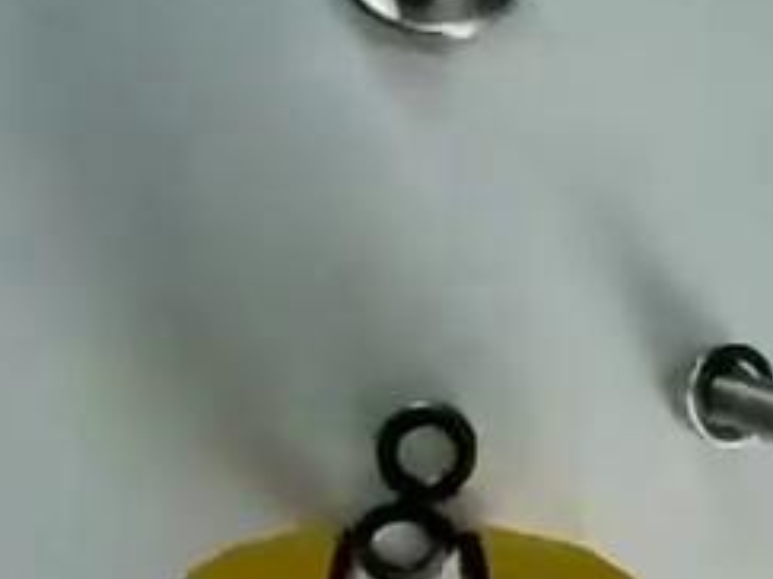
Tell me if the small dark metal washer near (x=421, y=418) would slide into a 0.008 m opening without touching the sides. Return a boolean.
false
